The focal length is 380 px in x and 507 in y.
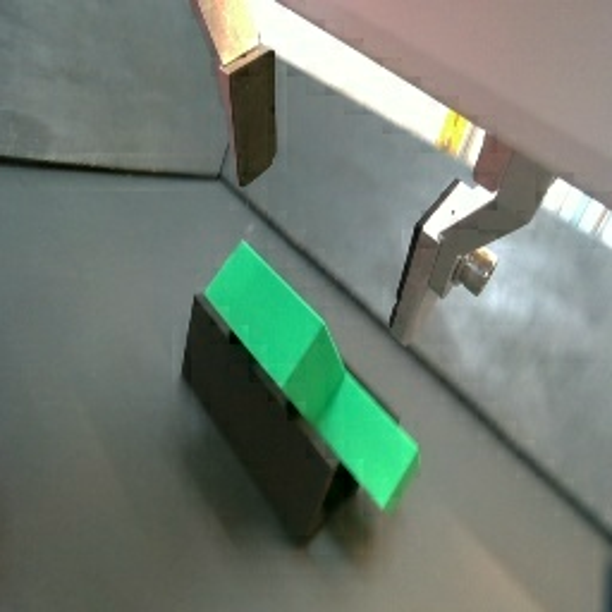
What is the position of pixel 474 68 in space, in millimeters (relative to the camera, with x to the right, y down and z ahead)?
(30, -31, 63)

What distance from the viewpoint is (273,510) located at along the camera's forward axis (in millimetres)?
209

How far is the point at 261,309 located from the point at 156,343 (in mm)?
124

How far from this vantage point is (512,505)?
11.29 inches

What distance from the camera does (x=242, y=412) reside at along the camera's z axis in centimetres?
21.7

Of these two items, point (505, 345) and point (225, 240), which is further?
point (225, 240)

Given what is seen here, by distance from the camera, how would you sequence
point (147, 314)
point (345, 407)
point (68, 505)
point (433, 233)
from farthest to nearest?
point (147, 314) > point (345, 407) > point (68, 505) > point (433, 233)

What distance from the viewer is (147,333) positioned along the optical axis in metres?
0.273

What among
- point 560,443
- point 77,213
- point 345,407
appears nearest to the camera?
point 345,407

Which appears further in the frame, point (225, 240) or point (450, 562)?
point (225, 240)

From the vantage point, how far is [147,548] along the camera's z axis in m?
0.171

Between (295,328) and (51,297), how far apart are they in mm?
196

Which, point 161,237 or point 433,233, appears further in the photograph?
point 161,237

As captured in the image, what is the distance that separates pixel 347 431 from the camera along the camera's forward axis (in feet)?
0.672

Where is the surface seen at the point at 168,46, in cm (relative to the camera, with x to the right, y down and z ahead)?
(-17.9, -27.0, 51.0)

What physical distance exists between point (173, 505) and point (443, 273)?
0.158 metres

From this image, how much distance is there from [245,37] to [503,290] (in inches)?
13.94

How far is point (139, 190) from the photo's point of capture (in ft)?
1.449

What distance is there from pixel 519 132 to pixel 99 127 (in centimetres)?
47.7

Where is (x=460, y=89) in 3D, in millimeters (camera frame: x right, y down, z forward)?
(29, -29, 66)

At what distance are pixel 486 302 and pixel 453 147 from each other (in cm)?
20.3

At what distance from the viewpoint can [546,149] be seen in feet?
0.200

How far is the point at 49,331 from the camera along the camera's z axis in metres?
0.240
